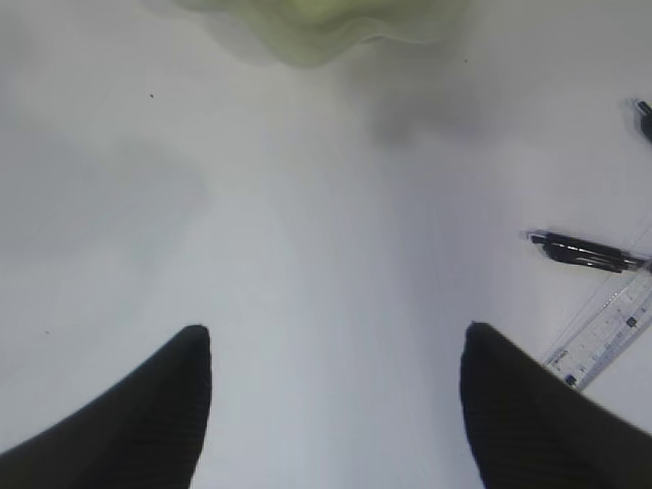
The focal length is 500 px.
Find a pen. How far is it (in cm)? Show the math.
Position in the image: (562, 249)
Edges: (530, 241), (640, 268)
Span in pixels = sqrt((640 - 530)^2 + (268 - 241)^2) = 113 px
Real span: about 6.7 cm
Distance = focal length * real span / span in pixels = 500 * 6.7 / 113 = 29.6 cm
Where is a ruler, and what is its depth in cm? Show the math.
Position in the image: (612, 330)
Edges: (597, 314), (628, 346)
Span in pixels = sqrt((628 - 597)^2 + (346 - 314)^2) = 45 px
Real span: about 2.7 cm
Distance = focal length * real span / span in pixels = 500 * 2.7 / 45 = 30.0 cm
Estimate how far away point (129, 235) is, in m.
0.31
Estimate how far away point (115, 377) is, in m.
0.31
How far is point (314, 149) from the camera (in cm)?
30.9
